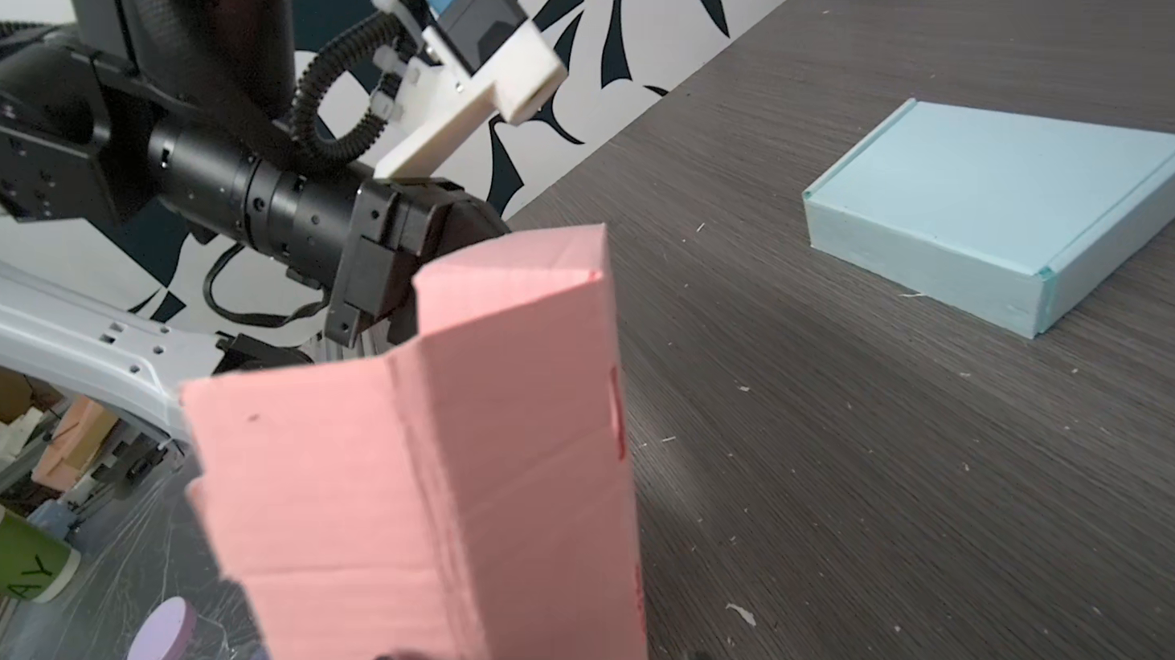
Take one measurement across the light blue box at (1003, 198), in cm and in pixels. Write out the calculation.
Actual size ≈ 12.4 cm
Opposite edges: (989, 320), (1014, 114)
Apparent size = √((1014 − 989)² + (320 − 114)²) = 208 px
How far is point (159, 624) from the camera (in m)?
0.330
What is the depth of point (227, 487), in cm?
9.0
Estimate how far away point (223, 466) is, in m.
0.089
